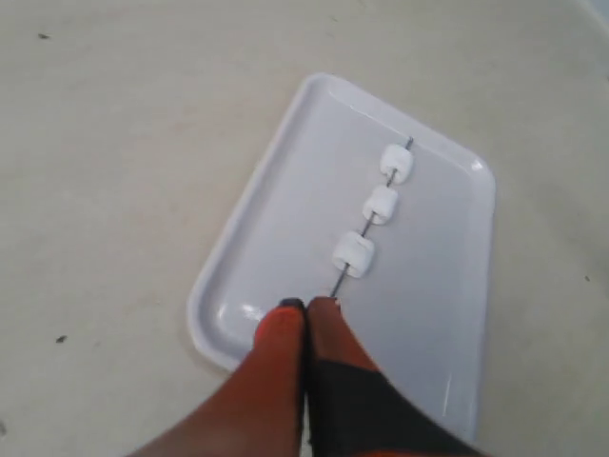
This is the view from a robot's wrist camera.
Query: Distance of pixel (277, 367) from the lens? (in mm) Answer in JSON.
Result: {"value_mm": 83}
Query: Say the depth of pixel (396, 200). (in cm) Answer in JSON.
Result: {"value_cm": 37.8}
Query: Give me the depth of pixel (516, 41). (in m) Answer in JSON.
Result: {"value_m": 0.605}
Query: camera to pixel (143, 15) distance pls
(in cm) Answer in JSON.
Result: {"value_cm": 36.6}
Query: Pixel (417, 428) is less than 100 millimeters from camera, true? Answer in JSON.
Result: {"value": true}
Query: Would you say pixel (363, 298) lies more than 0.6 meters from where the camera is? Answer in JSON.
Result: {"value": false}
